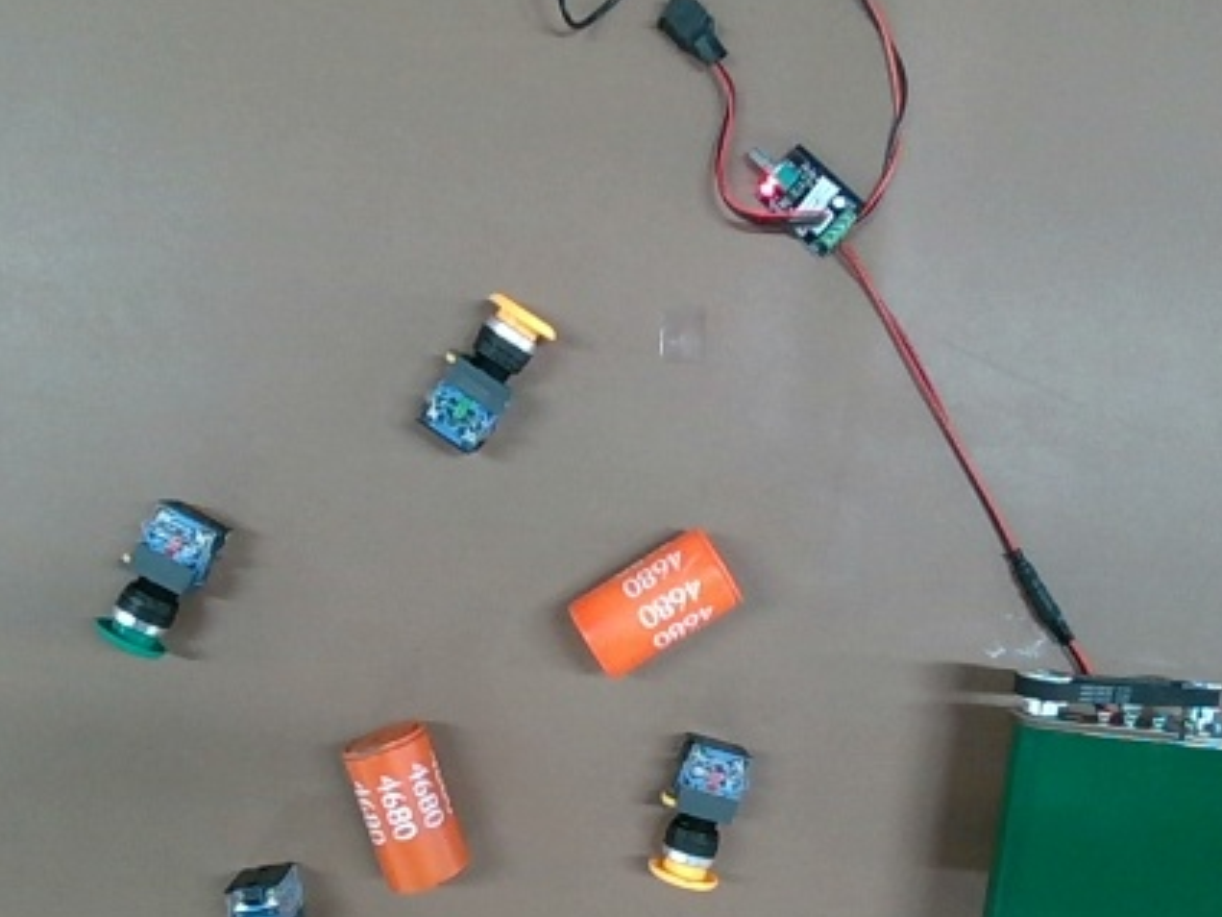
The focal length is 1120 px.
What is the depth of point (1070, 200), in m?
0.59
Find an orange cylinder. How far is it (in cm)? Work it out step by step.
Location: (675, 592)
Opposite edges: (586, 644), (722, 563)
Apparent size = sqrt((722 - 586)**2 + (644 - 563)**2) = 158 px
Physical size ~ 8.1 cm
Distance = focal length * physical size / apparent size = 1120 * 8.1 / 158 = 57.4 cm
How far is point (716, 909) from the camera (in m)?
0.63
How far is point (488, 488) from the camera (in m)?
0.60
